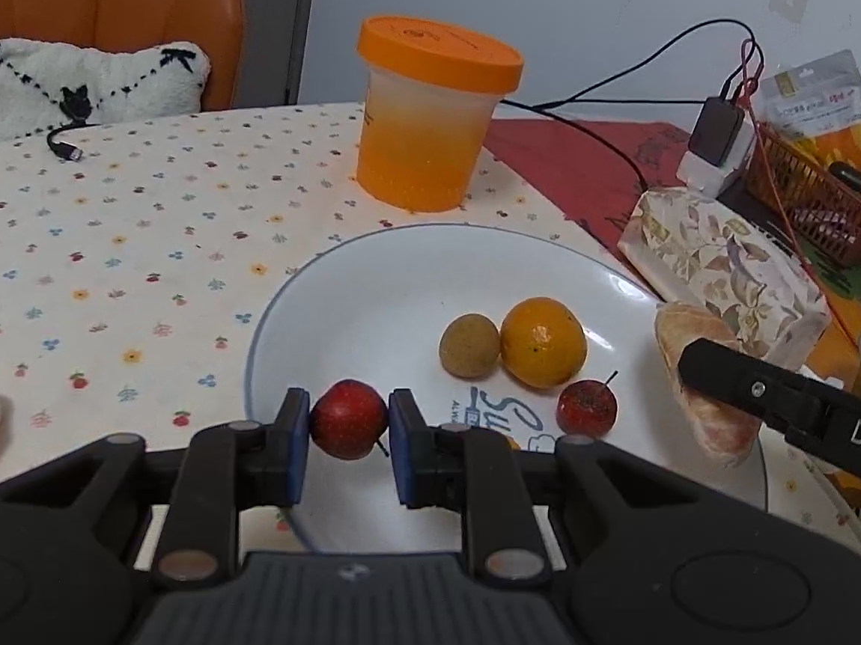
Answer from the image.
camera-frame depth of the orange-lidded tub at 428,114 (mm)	310
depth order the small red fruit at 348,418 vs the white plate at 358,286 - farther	white plate
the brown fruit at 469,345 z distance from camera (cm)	22
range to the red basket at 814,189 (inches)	18
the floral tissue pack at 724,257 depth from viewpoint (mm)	270
